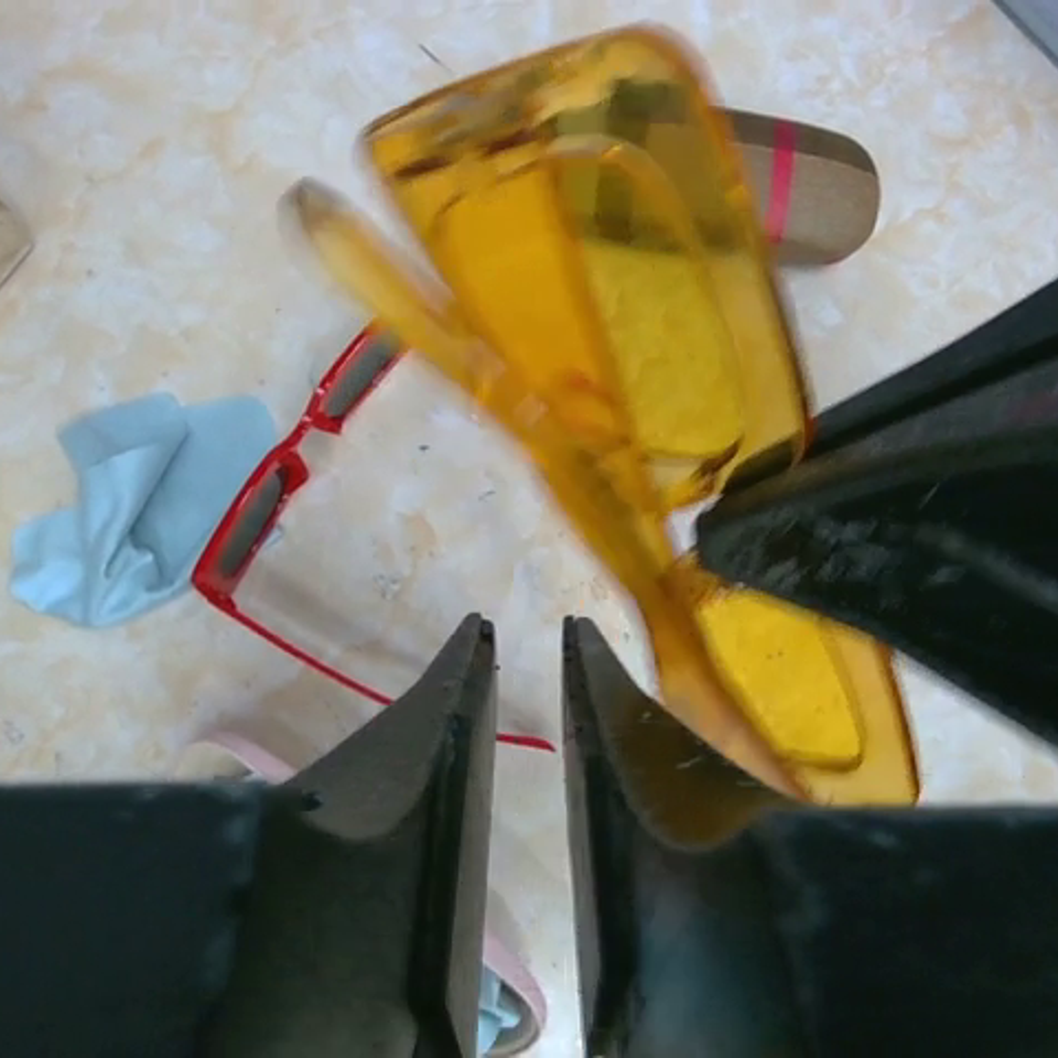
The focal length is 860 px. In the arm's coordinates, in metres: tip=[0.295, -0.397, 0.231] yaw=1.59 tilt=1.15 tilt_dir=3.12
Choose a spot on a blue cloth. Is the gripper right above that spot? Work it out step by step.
Blue cloth: pixel (164, 468)
Where the gripper would land: (486, 720)
Offset right in the picture ≈ -0.133 m
Offset up in the picture ≈ 0.097 m
Picture right, in the arm's axes = (cos(yaw), sin(yaw)) = (cos(1.59), sin(1.59)) = (-0.019, 1.000)
Picture up, in the arm's axes = (-sin(yaw), cos(yaw)) = (-1.000, -0.019)
Move = offset right × picture right + offset up × picture up = -0.133 × (-0.019, 1.000) + 0.097 × (-1.000, -0.019) = (-0.094, -0.135) m
New position = tip + move = (0.295, -0.397) + (-0.094, -0.135) = (0.201, -0.532) m
Distance to move = √((-0.094)² + (-0.135)²) = 0.165 m
Lined up (within 0.02 m)? 0.165 ≥ 0.02, so no
